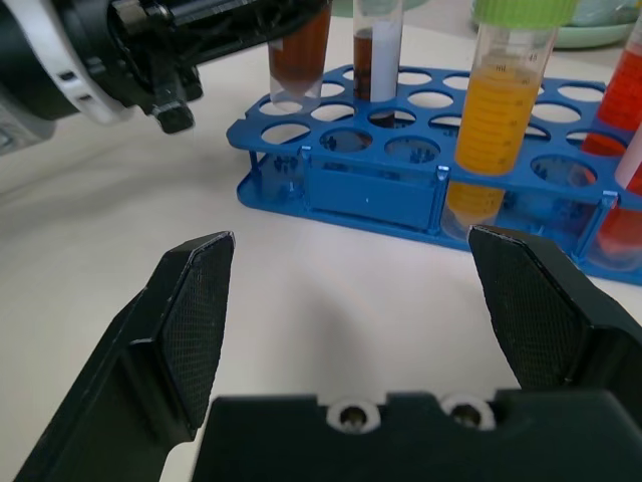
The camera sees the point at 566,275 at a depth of 7.1 centimeters.
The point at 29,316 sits 18.2 centimeters from the camera.
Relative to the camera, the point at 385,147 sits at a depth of 20.6 centimeters.
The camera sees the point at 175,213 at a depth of 23.6 centimeters.
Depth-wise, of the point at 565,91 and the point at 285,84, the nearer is the point at 285,84.
